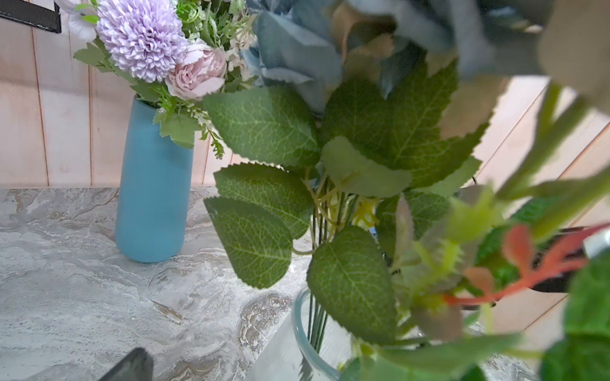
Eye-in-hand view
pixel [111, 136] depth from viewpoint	475 mm
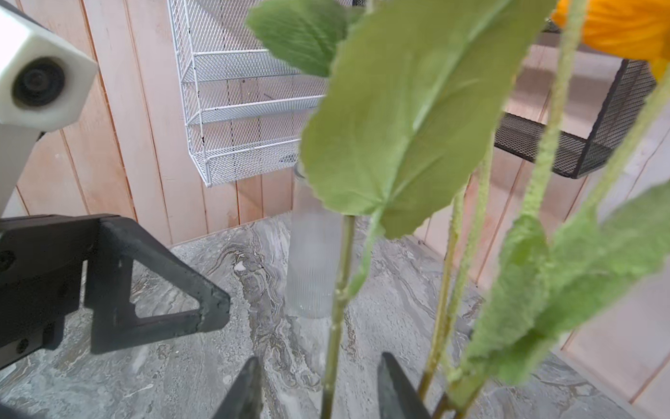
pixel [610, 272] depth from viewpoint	74 mm
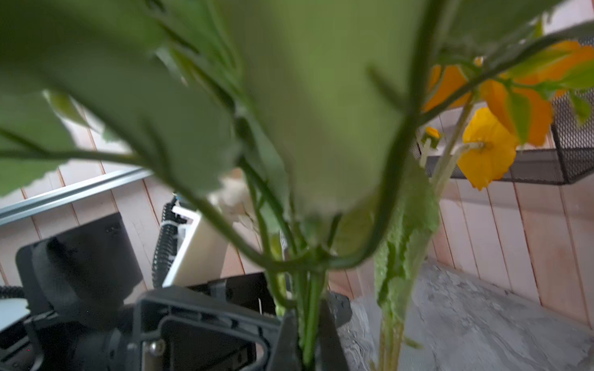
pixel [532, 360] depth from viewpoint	385 mm
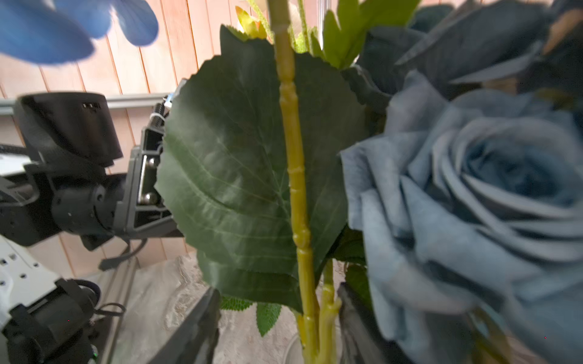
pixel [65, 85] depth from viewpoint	495 mm
